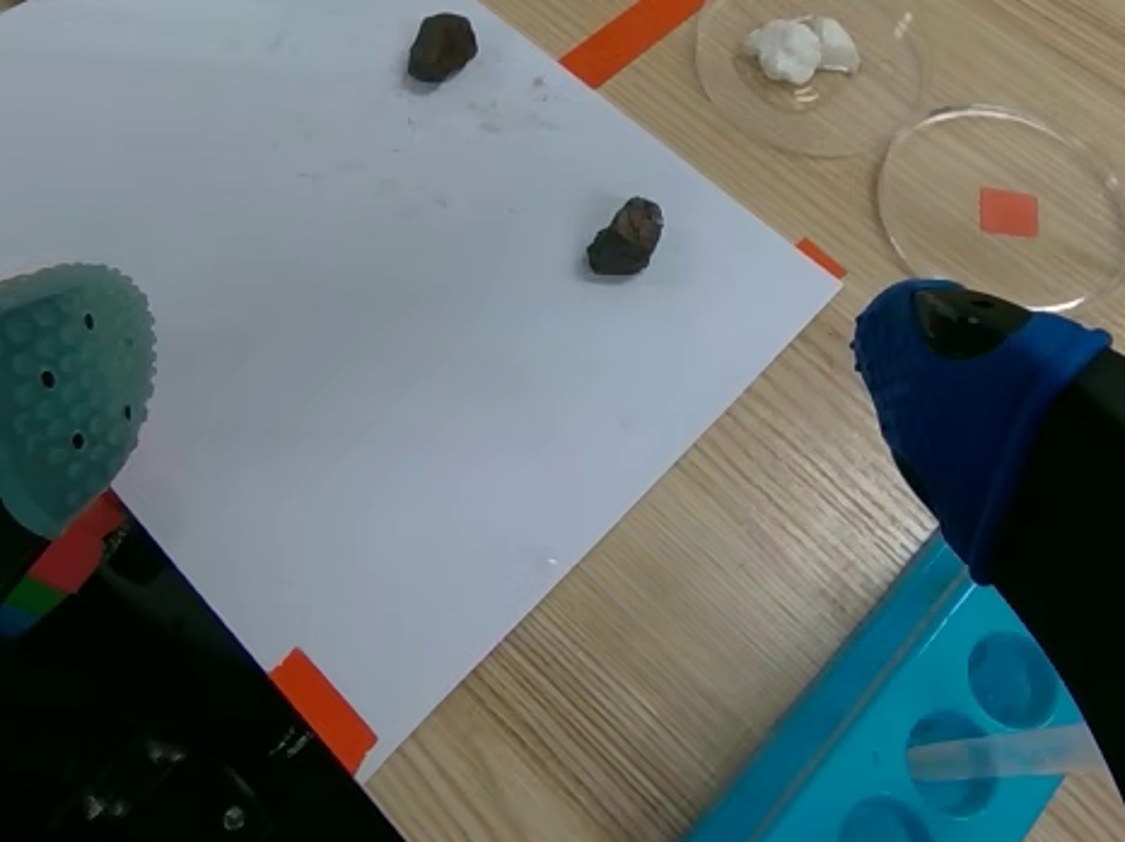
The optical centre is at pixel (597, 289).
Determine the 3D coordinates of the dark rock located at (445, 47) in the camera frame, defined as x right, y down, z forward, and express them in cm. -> (-5.5, -8.8, 34.4)
